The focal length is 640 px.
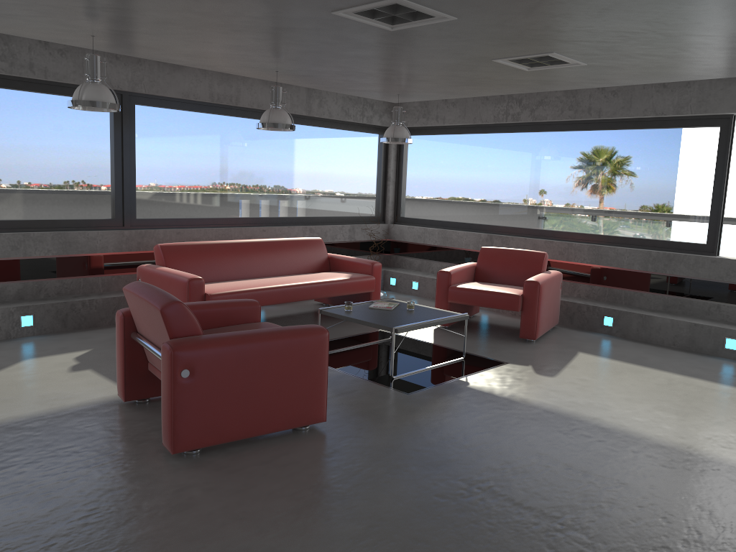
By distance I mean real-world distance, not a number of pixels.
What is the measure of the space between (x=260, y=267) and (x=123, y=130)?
2.09 metres

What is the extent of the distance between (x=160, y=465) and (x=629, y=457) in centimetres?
277

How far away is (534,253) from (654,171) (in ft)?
5.41

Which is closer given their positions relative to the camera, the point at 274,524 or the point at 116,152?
the point at 274,524

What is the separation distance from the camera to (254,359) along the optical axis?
3.77m

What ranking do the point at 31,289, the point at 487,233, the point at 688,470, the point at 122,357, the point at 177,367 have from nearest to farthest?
the point at 177,367 < the point at 688,470 < the point at 122,357 < the point at 31,289 < the point at 487,233

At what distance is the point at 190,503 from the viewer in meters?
3.13

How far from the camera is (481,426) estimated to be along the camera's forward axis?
14.1ft

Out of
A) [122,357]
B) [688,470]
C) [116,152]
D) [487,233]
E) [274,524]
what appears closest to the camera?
[274,524]

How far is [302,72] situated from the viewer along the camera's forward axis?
20.5 ft

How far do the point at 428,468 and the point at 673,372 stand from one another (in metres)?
3.27

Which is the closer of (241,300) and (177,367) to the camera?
(177,367)

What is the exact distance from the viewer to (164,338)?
149 inches

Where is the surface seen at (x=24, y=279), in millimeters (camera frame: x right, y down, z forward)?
(-3408, 32, 6329)

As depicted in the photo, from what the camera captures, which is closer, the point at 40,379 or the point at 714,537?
the point at 714,537

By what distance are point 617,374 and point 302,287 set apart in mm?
3176

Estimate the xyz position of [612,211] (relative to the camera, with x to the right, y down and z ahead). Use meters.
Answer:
(2.95, -0.78, 7.71)

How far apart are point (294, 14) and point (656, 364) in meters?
4.53

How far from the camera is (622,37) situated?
433 centimetres

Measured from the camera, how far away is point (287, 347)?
3888 millimetres

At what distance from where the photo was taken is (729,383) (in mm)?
5539

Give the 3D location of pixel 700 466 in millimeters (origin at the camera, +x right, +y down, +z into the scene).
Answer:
(1984, 1139, 3803)

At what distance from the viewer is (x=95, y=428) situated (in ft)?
13.1
